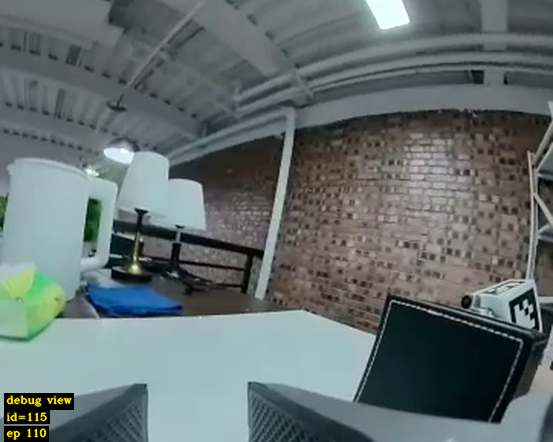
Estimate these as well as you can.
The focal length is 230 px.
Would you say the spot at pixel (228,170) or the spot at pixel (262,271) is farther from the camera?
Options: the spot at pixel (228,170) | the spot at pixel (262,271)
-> the spot at pixel (228,170)
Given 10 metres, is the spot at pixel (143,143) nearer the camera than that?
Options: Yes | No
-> Yes
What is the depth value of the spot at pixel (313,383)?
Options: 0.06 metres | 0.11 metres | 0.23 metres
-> 0.23 metres
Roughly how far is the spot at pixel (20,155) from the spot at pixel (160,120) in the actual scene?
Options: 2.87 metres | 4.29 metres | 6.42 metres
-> 2.87 metres
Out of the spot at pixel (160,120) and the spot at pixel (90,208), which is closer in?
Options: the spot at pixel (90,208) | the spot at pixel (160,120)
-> the spot at pixel (90,208)
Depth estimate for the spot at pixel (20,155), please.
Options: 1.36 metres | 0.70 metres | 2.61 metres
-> 2.61 metres
